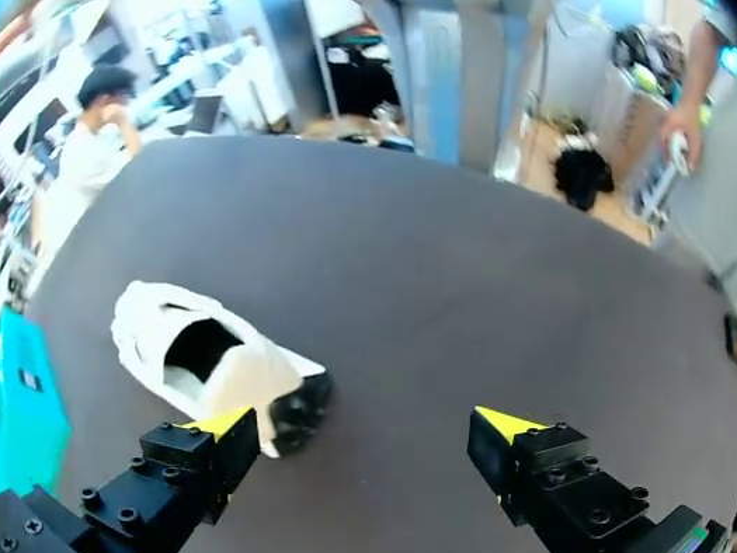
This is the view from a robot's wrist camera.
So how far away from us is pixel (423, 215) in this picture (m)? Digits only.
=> 0.348
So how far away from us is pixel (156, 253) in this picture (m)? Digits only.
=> 0.394
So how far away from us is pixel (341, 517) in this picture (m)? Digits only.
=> 0.185
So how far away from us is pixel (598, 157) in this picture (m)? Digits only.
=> 1.234
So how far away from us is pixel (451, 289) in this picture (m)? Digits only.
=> 0.289
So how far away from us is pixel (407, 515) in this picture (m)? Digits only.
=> 0.180
